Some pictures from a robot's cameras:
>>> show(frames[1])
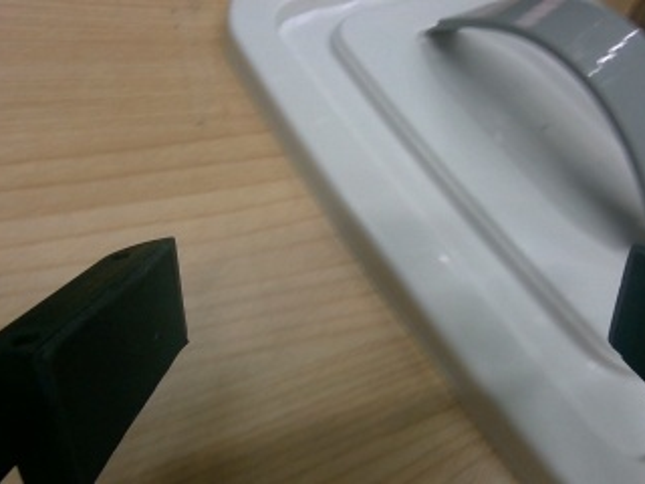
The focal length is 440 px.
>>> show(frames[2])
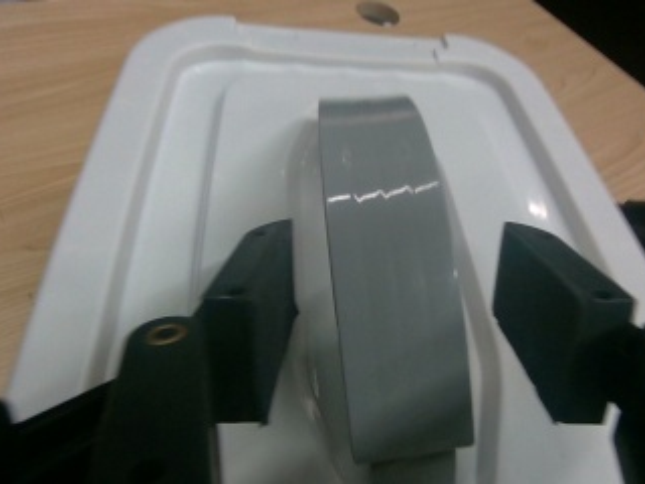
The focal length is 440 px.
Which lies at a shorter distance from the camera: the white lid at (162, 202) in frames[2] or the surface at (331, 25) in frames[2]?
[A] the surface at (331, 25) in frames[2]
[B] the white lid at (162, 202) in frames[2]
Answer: [B]
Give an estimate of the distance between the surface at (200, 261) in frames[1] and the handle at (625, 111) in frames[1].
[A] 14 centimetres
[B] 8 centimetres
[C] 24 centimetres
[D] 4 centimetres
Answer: [A]
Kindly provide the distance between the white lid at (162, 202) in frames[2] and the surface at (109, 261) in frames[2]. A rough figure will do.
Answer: 3 centimetres
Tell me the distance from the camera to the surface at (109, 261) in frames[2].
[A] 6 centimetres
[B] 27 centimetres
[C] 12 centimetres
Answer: [C]
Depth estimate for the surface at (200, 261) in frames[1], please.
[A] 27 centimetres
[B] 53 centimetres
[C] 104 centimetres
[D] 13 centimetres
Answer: [D]
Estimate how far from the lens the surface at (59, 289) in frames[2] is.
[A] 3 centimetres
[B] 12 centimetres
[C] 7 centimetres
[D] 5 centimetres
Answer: [B]
